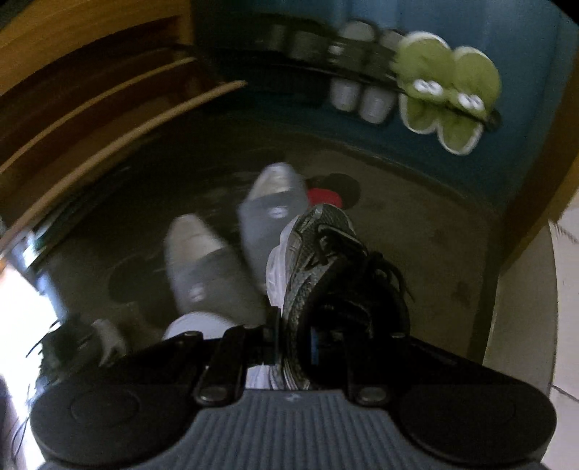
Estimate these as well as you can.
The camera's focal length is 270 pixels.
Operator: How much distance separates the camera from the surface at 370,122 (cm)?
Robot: 63.1 centimetres.
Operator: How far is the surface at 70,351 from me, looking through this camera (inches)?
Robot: Somewhere near 10.1 inches.
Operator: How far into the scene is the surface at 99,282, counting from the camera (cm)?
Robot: Looks like 43.0 centimetres.
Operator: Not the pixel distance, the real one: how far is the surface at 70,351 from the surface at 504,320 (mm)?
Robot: Somewhere around 665 millimetres.
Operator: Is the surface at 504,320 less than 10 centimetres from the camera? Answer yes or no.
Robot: no
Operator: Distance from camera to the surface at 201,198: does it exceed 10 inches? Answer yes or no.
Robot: yes
